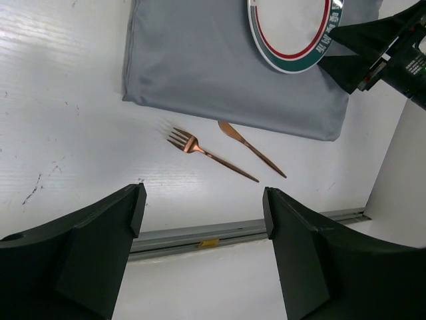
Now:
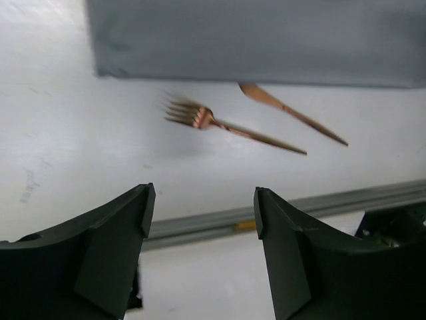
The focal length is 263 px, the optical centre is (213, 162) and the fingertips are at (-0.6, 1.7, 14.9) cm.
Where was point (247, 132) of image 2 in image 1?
[220, 159]
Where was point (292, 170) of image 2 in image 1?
[247, 194]
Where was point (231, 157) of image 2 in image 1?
[205, 179]
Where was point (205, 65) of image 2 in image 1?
[199, 105]
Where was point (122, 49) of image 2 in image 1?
[147, 82]
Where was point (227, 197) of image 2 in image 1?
[199, 214]
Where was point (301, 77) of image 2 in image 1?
[258, 122]
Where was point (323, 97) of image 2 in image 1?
[271, 139]
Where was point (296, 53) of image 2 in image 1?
[256, 105]
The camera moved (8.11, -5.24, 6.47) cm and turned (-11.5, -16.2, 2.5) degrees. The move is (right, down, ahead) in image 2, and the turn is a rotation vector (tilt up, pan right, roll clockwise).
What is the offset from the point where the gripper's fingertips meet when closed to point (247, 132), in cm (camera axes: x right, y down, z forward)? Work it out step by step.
Match in image 1: (220, 159)
Lens distortion: small
With the camera's turn undone = (220, 159) rotated by (11.5, 16.2, -2.5) degrees = (297, 101)
Shift in x = 297 - 247 = 50 px
Pixels from centre = 297 - 213 = 84 px
Depth = (focal length * move right - pixels from centre * move ahead) / shift = (263 * 8.11 - 84 * 6.47) / 50 = (2132.93 - 543.48) / 50 = 1589.45 / 50 = 31.8 cm
Right of the camera = (x - centre x) * depth / focal length = (247 - 213) * 31.8 / 263 = 4.1 cm
Down from the camera = (y - centre y) * depth / focal length = (132 - 162) * 31.8 / 263 = -3.6 cm
From the fingertips = (right, down, depth) - fingertips = (4.1, -3.6, 31.8) - (-0.6, 1.7, 14.9) = (4.7, -5.3, 16.9) cm
Between the fingers? no
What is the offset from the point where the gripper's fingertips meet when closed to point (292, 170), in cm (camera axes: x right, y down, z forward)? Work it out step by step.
Match in image 1: (247, 194)
Lens distortion: small
With the camera's turn undone = (247, 194) rotated by (11.5, 16.2, -2.5) degrees = (328, 138)
Shift in x = 328 - 292 = 36 px
Pixels from centre = 328 - 213 = 115 px
Depth = (focal length * move right - pixels from centre * move ahead) / shift = (263 * 8.11 - 115 * 6.47) / 36 = (2132.93 - 744.05) / 36 = 1388.88 / 36 = 38.6 cm
Right of the camera = (x - centre x) * depth / focal length = (292 - 213) * 38.6 / 263 = 11.6 cm
Down from the camera = (y - centre y) * depth / focal length = (170 - 162) * 38.6 / 263 = 1.2 cm
From the fingertips = (right, down, depth) - fingertips = (11.6, 1.2, 38.6) - (-0.6, 1.7, 14.9) = (12.2, -0.5, 23.7) cm
Between the fingers? no
